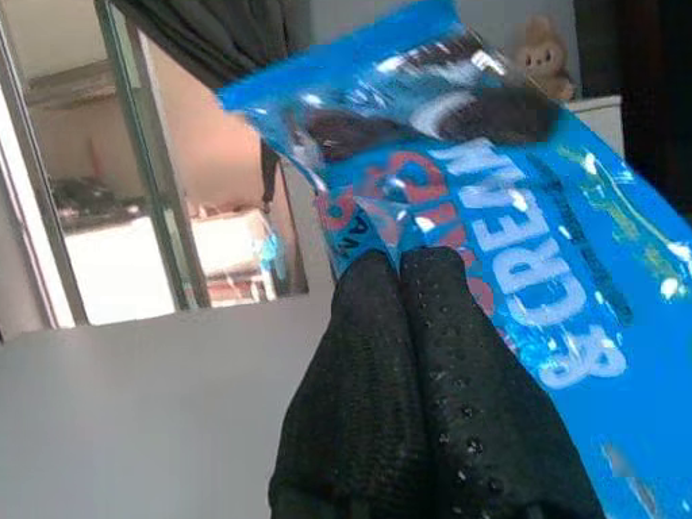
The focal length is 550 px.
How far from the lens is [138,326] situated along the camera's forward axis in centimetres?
81.9

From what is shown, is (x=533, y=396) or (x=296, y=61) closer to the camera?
(x=533, y=396)

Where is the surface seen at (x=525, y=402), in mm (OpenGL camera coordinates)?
(20, -16, -63)

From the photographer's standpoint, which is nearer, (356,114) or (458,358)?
(458,358)

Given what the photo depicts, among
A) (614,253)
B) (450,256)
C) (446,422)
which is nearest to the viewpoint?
(446,422)

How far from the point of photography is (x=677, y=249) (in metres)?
0.121

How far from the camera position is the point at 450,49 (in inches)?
5.74

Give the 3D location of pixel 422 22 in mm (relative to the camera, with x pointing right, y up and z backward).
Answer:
(21, 65, -148)

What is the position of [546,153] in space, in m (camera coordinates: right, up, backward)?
(0.050, 0.027, -0.136)

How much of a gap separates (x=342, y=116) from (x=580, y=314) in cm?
7.3

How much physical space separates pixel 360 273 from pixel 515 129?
7.4 cm

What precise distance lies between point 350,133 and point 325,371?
80 millimetres

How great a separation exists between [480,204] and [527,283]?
0.021 metres

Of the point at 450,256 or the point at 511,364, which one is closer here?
the point at 511,364

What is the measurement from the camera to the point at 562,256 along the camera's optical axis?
0.120m

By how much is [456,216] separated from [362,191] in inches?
0.87

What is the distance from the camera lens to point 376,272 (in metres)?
0.087

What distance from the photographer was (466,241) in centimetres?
12.0

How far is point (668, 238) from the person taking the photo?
4.84 inches

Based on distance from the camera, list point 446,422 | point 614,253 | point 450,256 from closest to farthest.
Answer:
point 446,422 < point 450,256 < point 614,253

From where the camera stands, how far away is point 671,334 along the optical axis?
10.8 centimetres

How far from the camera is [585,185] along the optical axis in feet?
0.428

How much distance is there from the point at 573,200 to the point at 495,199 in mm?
20
